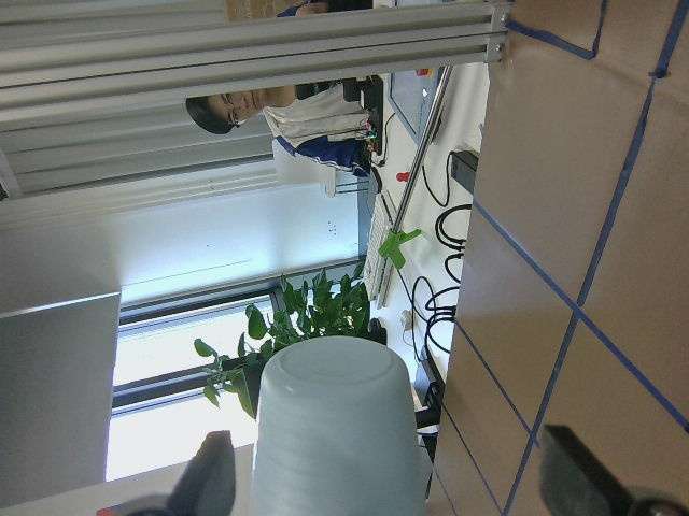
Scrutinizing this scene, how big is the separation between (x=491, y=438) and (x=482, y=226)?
368 millimetres

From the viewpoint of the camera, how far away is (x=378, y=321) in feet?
5.535

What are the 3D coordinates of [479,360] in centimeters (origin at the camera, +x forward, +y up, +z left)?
(81.2, -17.2, -21.1)

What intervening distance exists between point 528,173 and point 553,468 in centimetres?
49.0

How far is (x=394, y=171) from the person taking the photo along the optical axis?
1236 mm

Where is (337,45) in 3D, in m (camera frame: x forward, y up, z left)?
(0.505, 0.213, 0.013)

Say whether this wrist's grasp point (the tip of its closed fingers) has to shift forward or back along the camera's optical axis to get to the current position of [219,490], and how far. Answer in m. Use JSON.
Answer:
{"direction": "back", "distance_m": 0.032}

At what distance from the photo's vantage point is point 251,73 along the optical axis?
1.633 feet

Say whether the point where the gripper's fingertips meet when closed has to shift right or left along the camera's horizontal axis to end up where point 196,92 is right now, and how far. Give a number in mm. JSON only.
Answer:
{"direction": "left", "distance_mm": 163}

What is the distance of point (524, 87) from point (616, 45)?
0.135 m

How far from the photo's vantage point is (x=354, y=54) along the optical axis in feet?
1.685

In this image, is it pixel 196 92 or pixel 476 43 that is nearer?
pixel 196 92

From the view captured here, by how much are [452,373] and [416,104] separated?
51.6cm

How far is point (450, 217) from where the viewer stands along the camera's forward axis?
0.931m

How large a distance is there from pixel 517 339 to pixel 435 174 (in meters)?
0.427

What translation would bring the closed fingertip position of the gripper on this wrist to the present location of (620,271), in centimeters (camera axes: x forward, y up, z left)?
(30.8, 4.5, -24.3)

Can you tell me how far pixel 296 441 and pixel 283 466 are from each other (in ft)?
0.039

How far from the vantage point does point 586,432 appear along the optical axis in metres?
0.571

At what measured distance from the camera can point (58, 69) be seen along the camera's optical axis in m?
0.451

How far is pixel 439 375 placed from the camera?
1178 millimetres

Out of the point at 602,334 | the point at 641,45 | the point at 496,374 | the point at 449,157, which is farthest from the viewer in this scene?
the point at 449,157

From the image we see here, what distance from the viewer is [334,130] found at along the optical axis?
5.319ft

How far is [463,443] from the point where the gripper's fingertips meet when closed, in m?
0.879

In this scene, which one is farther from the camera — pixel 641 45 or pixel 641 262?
pixel 641 262

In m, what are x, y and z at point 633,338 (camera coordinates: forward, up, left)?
(0.468, -0.078, -0.267)

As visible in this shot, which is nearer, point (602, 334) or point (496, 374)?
point (602, 334)

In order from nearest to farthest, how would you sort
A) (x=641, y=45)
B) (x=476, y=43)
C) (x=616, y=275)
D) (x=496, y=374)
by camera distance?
(x=641, y=45) < (x=616, y=275) < (x=476, y=43) < (x=496, y=374)
